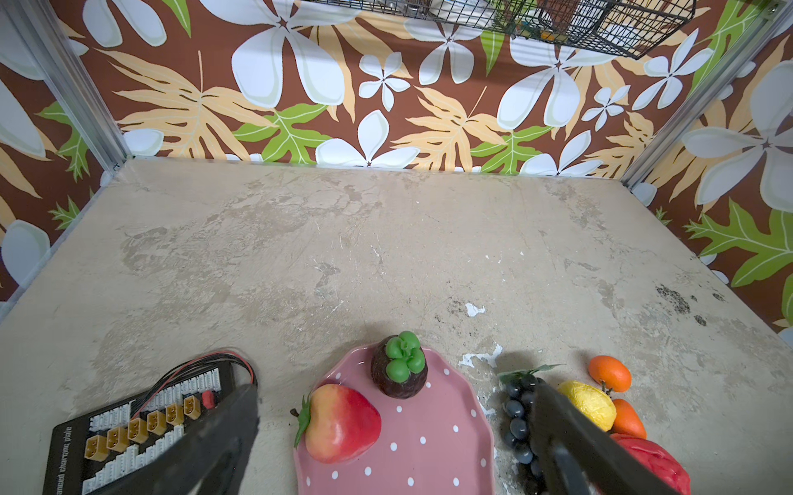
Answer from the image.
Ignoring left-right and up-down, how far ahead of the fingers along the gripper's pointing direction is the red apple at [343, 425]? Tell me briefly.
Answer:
88 mm along the approach axis.
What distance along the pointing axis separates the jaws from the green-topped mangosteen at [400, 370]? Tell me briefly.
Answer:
129 mm ahead.
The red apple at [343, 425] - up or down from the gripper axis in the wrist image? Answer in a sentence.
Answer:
Go down to aim at the red apple at [343, 425].
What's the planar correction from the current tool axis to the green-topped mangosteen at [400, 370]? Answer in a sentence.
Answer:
The alignment correction needed for the green-topped mangosteen at [400, 370] in the gripper's frame is 6 mm to the right and 138 mm down.
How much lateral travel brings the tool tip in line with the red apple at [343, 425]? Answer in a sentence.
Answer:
It's 45 mm to the left.
